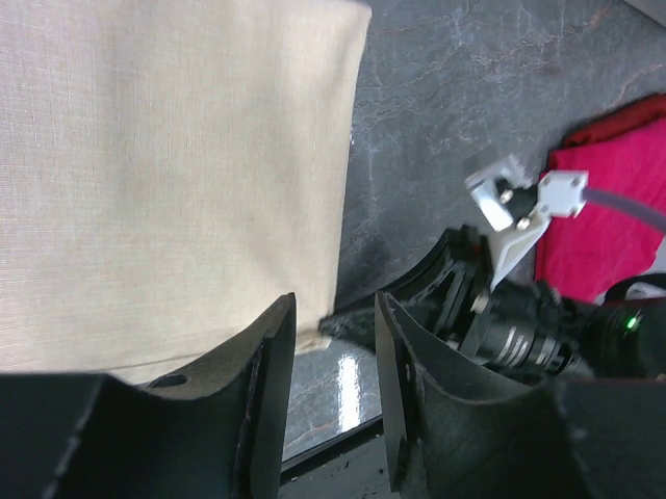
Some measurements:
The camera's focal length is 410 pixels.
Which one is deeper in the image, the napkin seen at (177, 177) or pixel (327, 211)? Pixel (327, 211).
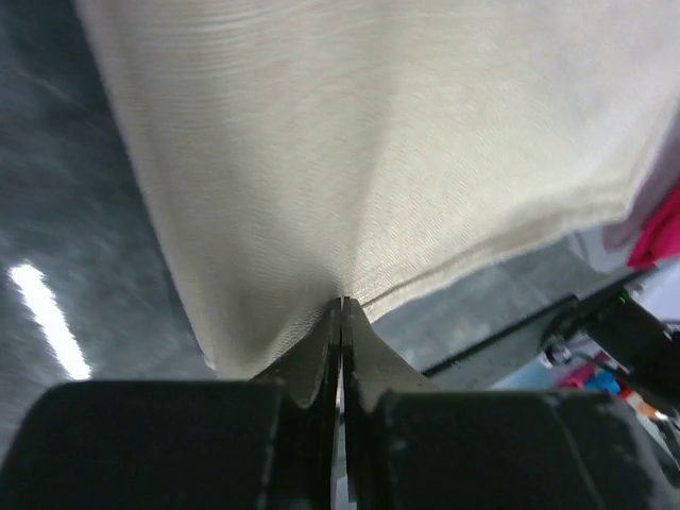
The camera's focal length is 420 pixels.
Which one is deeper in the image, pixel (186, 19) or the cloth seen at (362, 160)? The cloth seen at (362, 160).
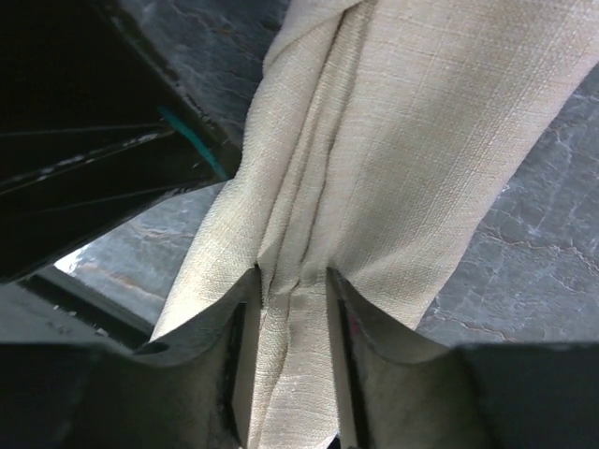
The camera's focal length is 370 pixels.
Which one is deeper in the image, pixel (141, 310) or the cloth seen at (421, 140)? Pixel (141, 310).
